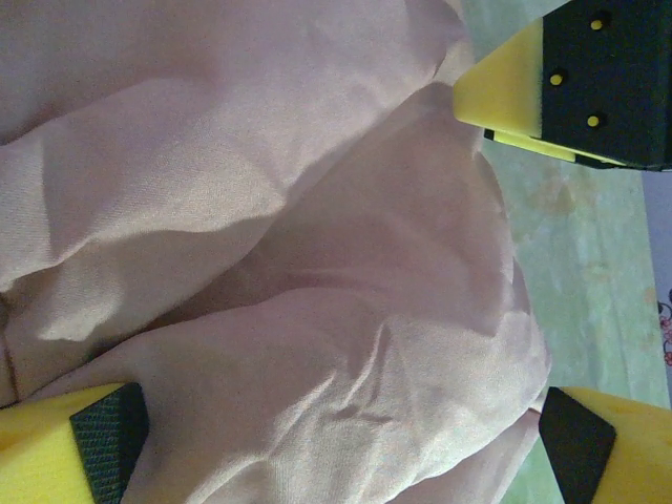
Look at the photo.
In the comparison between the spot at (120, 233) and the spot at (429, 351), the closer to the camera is the spot at (120, 233).
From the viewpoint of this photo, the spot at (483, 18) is 281mm away.
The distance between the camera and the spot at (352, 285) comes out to 123mm.
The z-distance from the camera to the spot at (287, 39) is 107mm.
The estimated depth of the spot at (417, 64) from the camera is 144mm.
